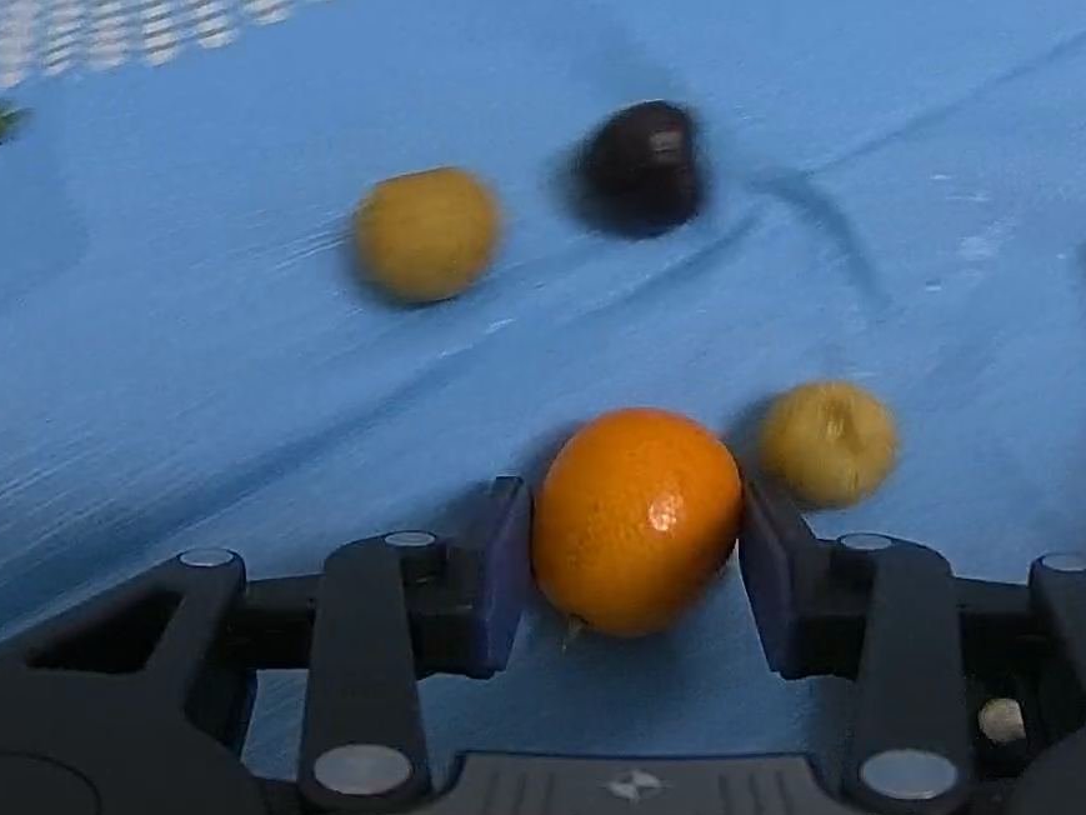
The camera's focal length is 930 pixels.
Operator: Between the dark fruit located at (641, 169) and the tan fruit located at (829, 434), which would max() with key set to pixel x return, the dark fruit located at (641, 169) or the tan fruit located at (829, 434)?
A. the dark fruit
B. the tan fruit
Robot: B
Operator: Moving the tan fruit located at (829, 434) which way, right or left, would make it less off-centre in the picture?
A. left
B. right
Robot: A
